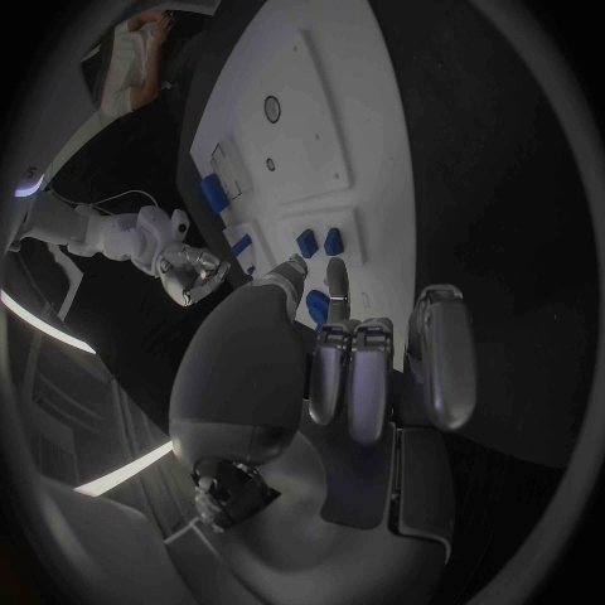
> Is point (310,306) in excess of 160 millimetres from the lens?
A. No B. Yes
B
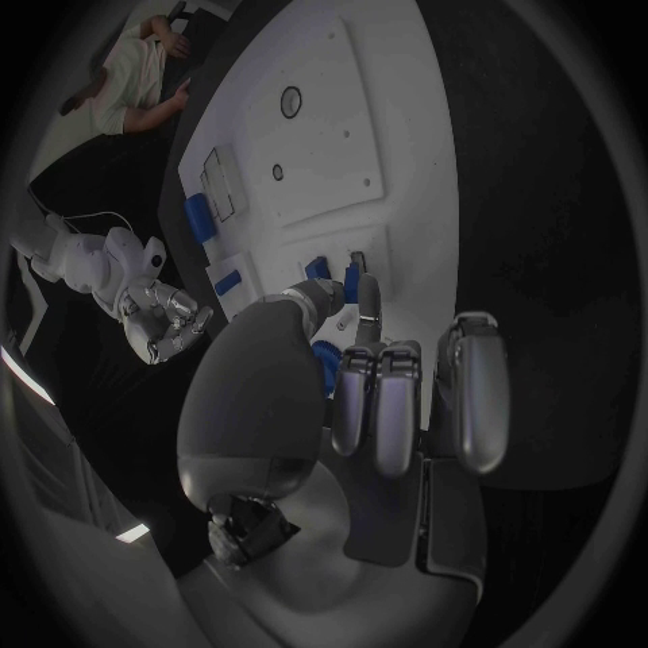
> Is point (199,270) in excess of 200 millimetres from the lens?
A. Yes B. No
A
